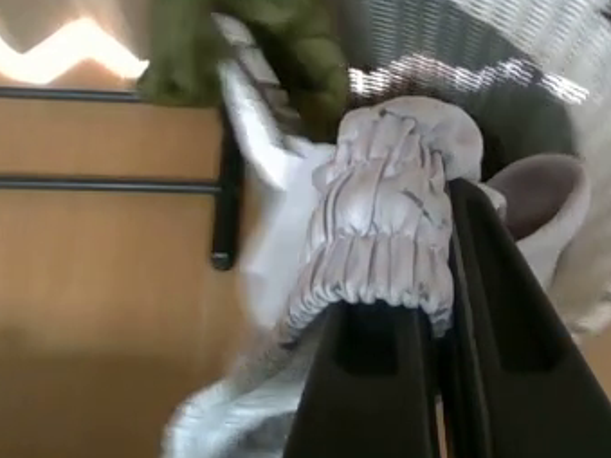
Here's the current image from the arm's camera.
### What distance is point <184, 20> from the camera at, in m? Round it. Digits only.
0.45

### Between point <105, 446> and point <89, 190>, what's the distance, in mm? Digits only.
343

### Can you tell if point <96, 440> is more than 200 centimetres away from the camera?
no

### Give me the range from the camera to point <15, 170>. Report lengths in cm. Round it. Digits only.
87

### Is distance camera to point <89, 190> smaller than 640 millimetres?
no

